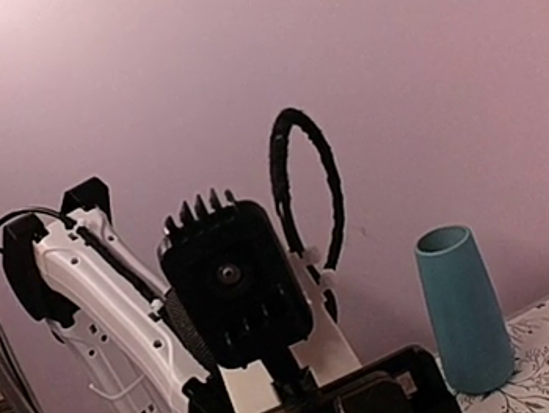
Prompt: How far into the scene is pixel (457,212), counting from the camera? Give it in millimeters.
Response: 771mm

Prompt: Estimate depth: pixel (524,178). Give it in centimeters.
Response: 77.5cm

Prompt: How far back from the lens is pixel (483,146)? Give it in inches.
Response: 29.7in

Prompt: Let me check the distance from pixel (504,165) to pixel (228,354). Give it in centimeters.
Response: 71.0cm

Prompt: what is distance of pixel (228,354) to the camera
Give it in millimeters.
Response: 168mm

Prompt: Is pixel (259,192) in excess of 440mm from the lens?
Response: Yes

